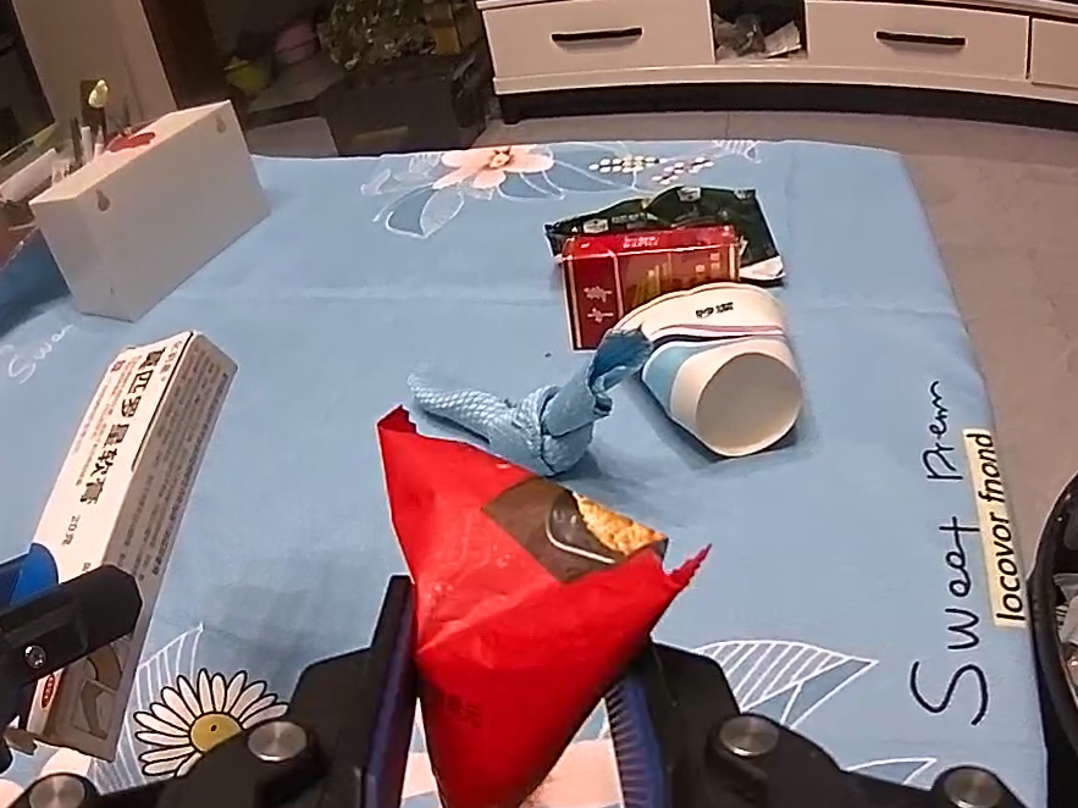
1. Which is wider when you consider the real objects, the white paper cup or the white box seen at (137, 217)?
a) the white box
b) the white paper cup
a
2. On screen, is the white box seen at (137, 217) positioned down or up compared with the red snack wrapper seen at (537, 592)?
a) down
b) up
b
3. In the picture, would the white paper cup be moved right or left to get to the red snack wrapper?
a) right
b) left
b
4. left or right: which way does the knotted blue cloth scrap go to reach the white box seen at (137, 217)?
a) left
b) right
a
5. The red snack wrapper is fixed. To meet it, should the knotted blue cloth scrap go farther from the camera or closer to the camera? Select one of those two.
a) closer
b) farther
a
6. Select up or down. In the frame, which way is the white paper cup from the white box seen at (137, 217)?
a) down
b) up
a
7. With respect to the white box seen at (137, 217), where is the white paper cup in depth from the camera: closer or farther?
a) farther
b) closer
b
